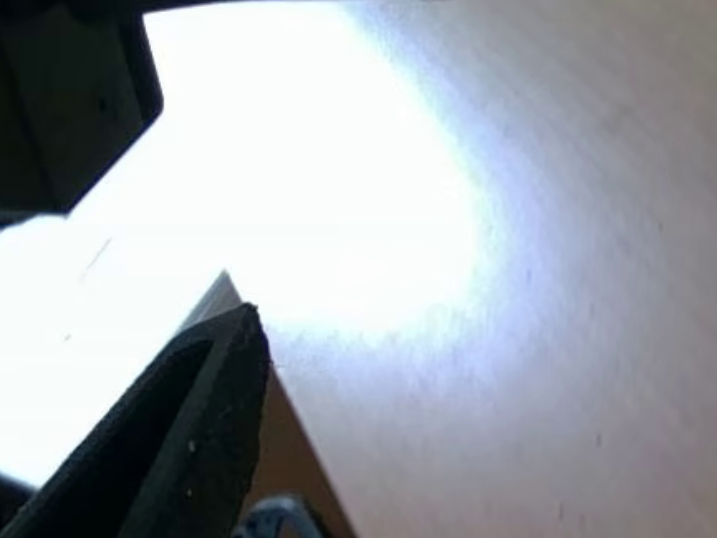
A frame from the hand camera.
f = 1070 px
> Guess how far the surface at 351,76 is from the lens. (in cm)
That's 71.4 centimeters.
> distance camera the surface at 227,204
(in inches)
Roughly 30.4 inches.
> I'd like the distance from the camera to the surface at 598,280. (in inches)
Around 18.6 inches.
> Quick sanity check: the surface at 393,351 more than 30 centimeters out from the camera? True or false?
true
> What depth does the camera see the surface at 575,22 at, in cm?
56.3 centimeters from the camera.
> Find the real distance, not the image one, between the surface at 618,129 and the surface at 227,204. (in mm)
Just about 341 millimeters.
